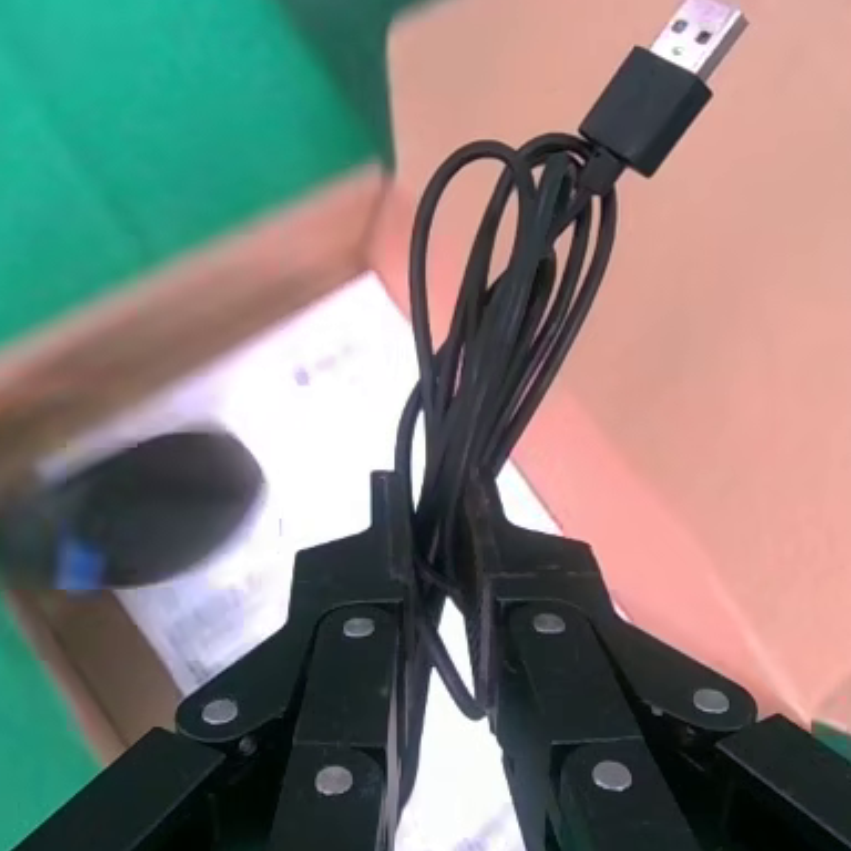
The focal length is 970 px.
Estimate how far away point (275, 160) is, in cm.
40.8
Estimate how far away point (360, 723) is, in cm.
9.7
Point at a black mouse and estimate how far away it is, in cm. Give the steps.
Location: (109, 528)
Opposite edges: (4, 572), (258, 467)
Size in pixels = √((258 − 4)² + (572 − 467)²) = 275 px
Physical size ≈ 9.2 cm
Depth = focal length × physical size / size in pixels = 970 × 9.2 / 275 = 32.5 cm
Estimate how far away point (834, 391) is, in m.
0.351
